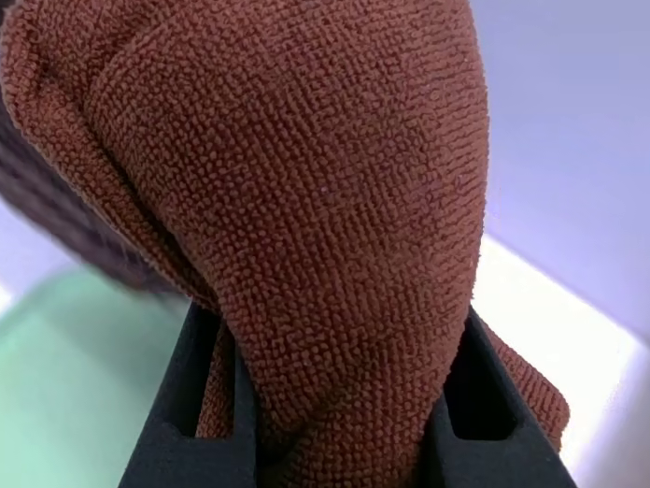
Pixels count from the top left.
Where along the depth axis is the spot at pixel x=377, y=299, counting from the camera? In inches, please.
3.0 inches
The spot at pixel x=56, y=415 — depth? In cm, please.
27.1 centimeters
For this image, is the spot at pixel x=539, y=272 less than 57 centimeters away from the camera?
yes
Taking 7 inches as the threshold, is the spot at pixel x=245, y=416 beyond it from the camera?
no
